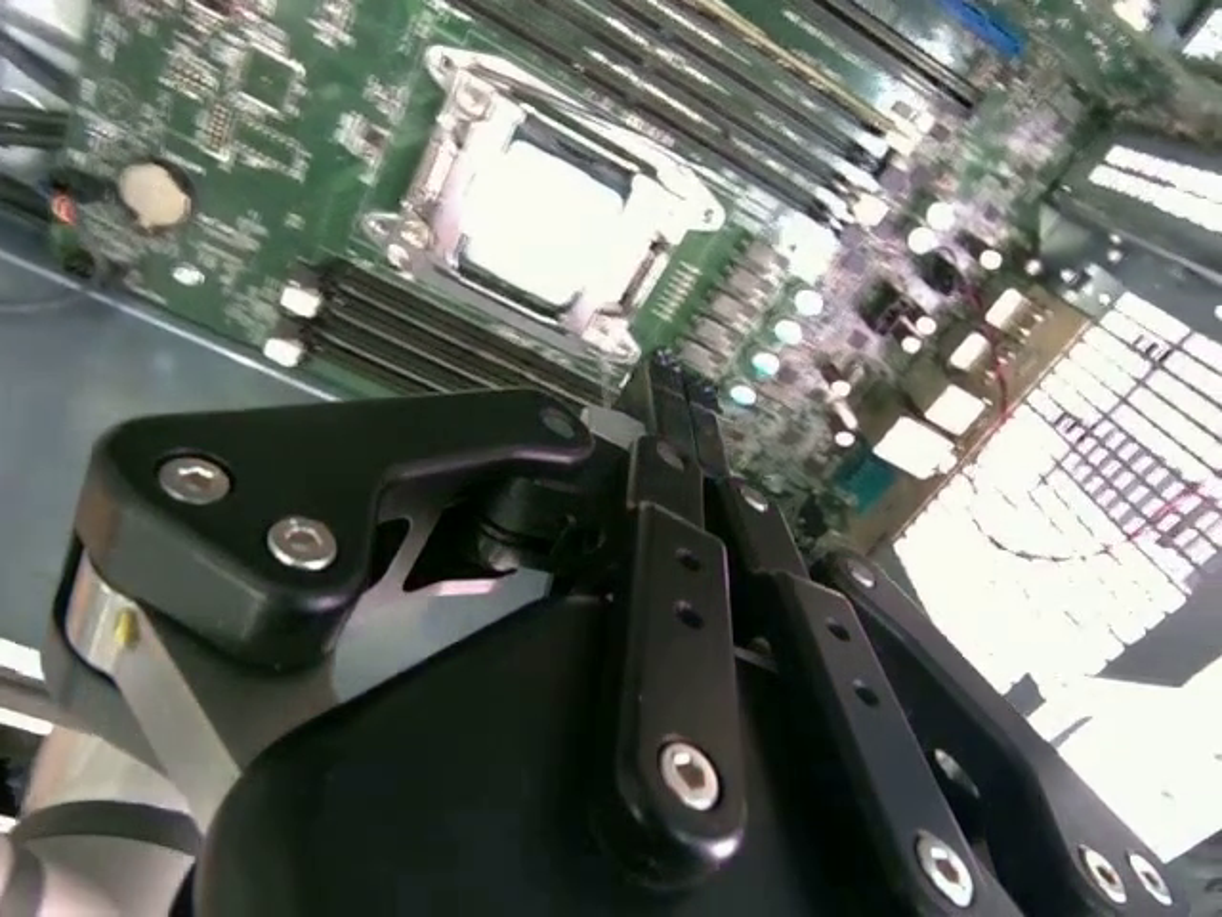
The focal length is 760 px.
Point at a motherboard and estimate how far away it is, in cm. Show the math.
Position in the image: (396, 195)
Endpoints: (109, 273), (1047, 273)
Span in pixels = 1047 − 109 = 938 px
Actual span ≈ 31.8 cm
Depth = focal length × actual span / span in pixels = 760 × 31.8 / 938 = 25.8 cm
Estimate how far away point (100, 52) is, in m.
0.223
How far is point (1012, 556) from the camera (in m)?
0.226
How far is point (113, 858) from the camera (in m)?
0.279
